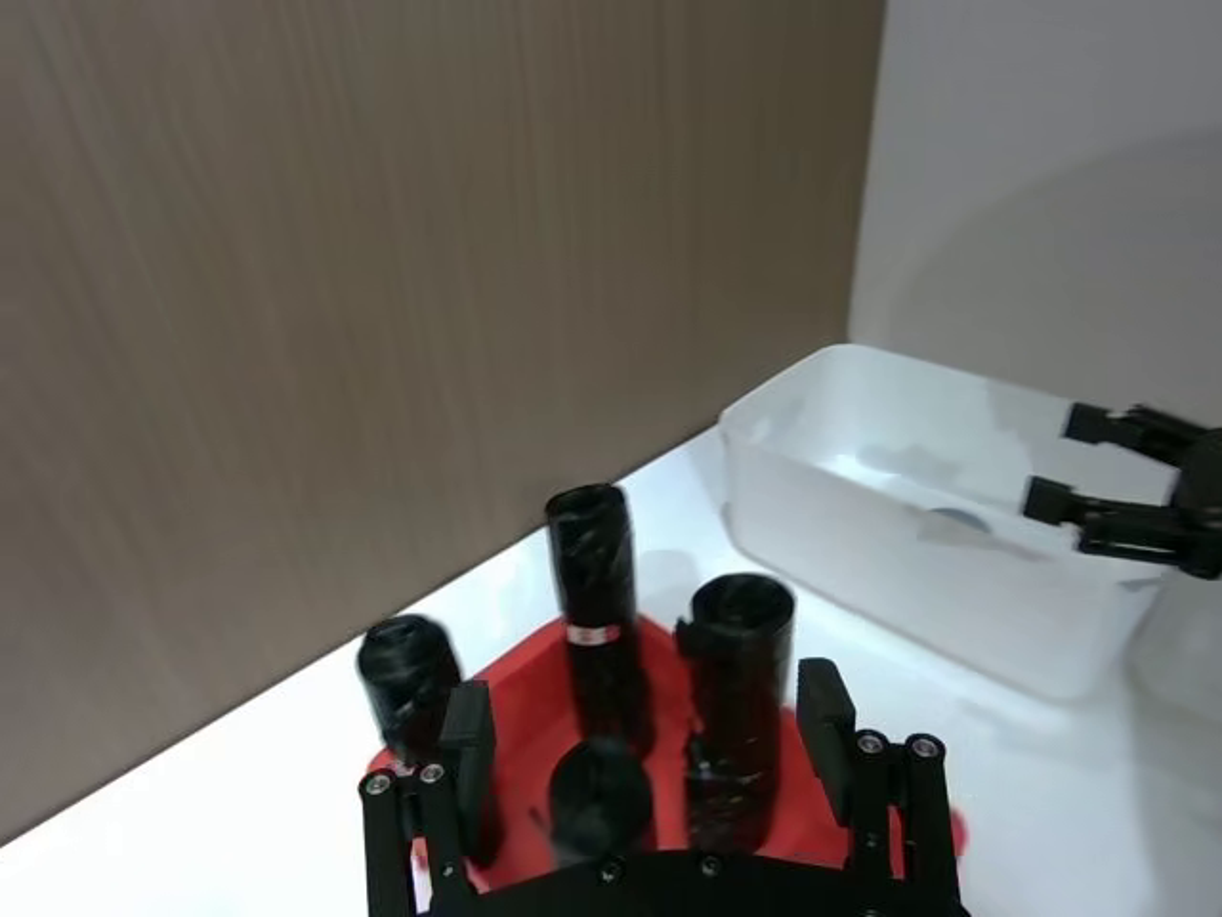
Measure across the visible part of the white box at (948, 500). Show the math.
True size ~ 29.5 cm
Endpoints: (737, 401), (1154, 596)
Size in the image = sqrt((1154 - 737)**2 + (596 - 401)**2) = 460 px
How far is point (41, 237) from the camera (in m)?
0.35
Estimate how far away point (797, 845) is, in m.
0.40
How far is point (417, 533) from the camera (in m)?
0.57
